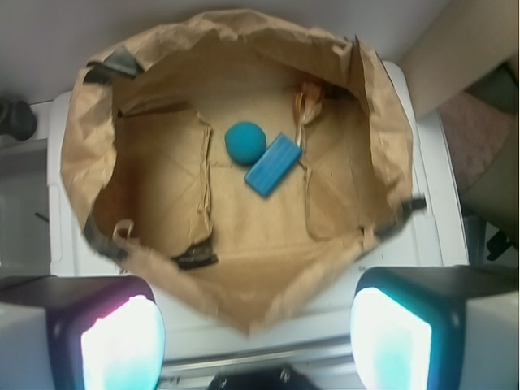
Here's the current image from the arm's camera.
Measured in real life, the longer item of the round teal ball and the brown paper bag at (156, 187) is the brown paper bag.
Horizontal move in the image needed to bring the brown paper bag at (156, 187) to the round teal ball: right.
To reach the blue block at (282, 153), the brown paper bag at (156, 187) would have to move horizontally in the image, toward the right.
